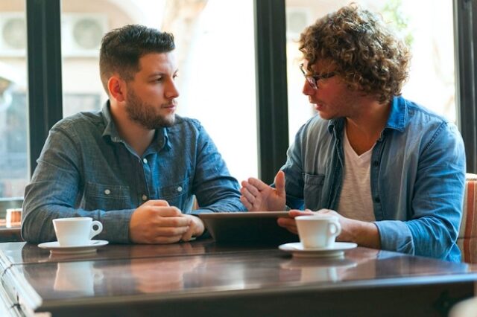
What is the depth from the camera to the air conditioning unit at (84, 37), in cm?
309.6
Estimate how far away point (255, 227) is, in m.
1.715
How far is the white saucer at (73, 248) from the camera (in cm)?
155.7
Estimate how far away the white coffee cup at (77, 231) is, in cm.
158.1
